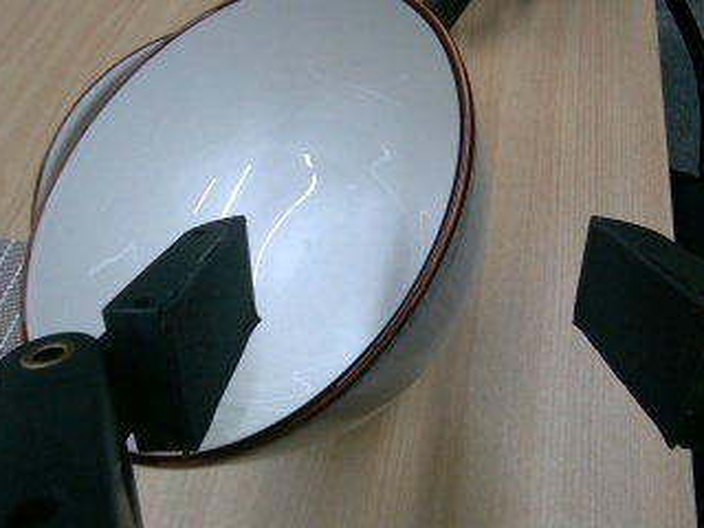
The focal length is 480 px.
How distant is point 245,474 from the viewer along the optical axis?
0.192 metres

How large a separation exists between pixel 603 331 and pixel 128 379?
0.286 feet

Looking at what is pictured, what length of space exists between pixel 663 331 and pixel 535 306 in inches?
4.99

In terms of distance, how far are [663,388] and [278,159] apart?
0.492 feet

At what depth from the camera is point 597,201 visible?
0.215 m

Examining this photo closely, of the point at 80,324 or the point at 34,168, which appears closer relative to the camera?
the point at 80,324

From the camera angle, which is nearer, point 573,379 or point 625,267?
point 625,267

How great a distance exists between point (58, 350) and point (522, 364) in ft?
0.542

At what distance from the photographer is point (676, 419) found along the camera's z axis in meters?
0.073

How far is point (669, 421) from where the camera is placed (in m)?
0.075

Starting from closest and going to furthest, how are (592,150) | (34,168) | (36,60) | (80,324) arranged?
(80,324), (592,150), (34,168), (36,60)

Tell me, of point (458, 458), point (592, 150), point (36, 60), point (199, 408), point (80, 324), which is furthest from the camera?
point (36, 60)

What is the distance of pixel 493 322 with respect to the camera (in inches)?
7.87

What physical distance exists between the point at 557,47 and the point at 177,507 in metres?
0.293

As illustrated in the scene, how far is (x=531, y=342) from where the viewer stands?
0.635 ft

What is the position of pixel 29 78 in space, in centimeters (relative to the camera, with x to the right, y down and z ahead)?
(-20.5, -11.9, 31.6)

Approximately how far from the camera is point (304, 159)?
0.606ft

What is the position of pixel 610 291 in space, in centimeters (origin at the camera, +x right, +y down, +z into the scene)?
(5.1, 0.5, 9.0)

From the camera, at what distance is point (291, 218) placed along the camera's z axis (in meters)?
0.188

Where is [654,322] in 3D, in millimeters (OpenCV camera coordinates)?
(52, 10, 78)

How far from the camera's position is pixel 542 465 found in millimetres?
174

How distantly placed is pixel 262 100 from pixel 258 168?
0.026 metres
